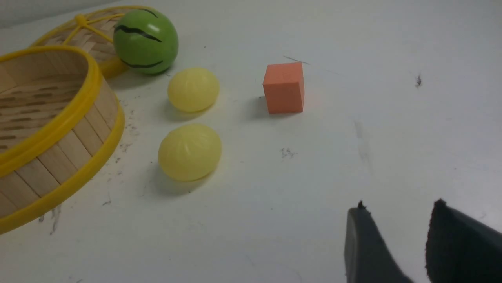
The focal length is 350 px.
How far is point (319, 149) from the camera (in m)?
0.307
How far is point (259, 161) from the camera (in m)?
0.311
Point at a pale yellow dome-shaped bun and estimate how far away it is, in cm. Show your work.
Pixel: (190, 144)
Edge pixels: (161, 167), (219, 138)
Size in pixels = √((219 − 161)² + (167 − 138)²) = 65 px
Actual size ≈ 5.4 cm
Distance = focal length × actual size / size in pixels = 350 × 5.4 / 65 = 29.1 cm
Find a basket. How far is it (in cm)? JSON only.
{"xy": [61, 114], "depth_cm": 30.4}
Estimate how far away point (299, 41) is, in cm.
44.9
